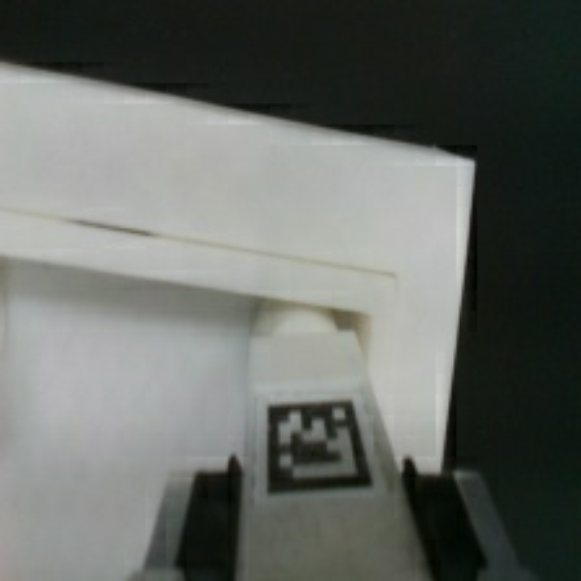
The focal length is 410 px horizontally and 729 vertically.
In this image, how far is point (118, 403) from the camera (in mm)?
143

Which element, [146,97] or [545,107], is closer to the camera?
[146,97]

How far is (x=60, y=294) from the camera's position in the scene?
136mm

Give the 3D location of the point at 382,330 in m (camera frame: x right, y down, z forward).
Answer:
(0.026, 0.007, 0.120)

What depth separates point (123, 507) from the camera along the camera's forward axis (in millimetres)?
149

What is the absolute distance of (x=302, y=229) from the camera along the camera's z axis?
11.4 centimetres

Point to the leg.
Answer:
(315, 442)

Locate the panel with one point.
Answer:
(182,286)

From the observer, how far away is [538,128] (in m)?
0.145

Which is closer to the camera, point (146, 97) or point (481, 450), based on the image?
point (146, 97)

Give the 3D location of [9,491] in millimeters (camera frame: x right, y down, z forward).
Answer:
(-100, 41, 143)

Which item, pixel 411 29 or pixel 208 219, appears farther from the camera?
pixel 411 29

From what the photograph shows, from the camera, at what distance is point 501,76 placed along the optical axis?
14.1 centimetres

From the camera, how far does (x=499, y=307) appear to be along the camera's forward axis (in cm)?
15.3

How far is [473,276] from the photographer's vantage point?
0.494ft

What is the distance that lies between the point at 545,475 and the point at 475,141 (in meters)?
0.084

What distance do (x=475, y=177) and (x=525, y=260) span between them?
0.088ft

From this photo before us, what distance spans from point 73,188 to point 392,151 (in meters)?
0.085

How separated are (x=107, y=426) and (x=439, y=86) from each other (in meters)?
0.132
